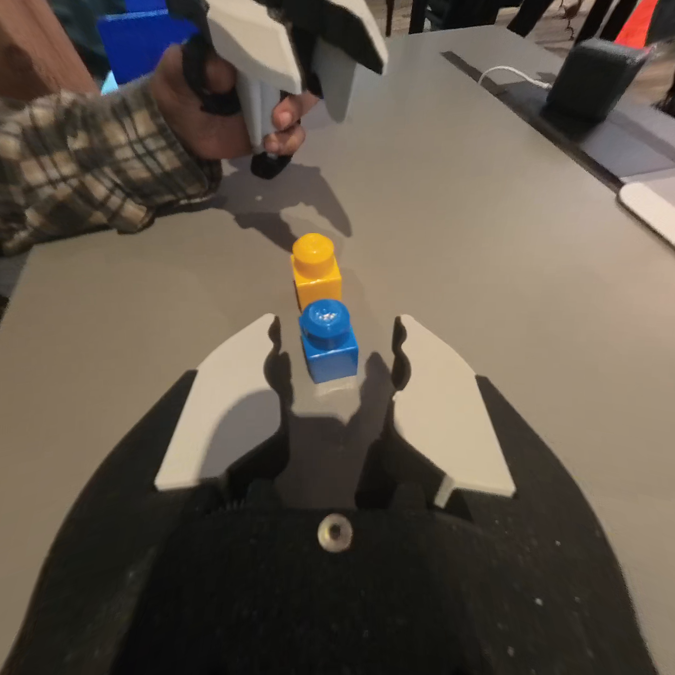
Camera distance of pixel (x=385, y=413)?
A. 18.3 centimeters B. 3.9 centimeters C. 8.4 centimeters
Answer: A
Camera distance of the yellow block located at (x=316, y=274)?
A. 160.0 centimeters B. 38.7 centimeters C. 19.0 centimeters D. 78.6 centimeters
Answer: C
Camera distance of the grey table located at (x=475, y=226)?
A. 7.2 centimeters B. 14.0 centimeters C. 53.3 centimeters D. 27.3 centimeters
Answer: D
Camera distance of the blue block located at (x=328, y=347)?
A. 7.5 centimeters B. 3.4 centimeters C. 1.6 centimeters D. 16.3 centimeters
Answer: D
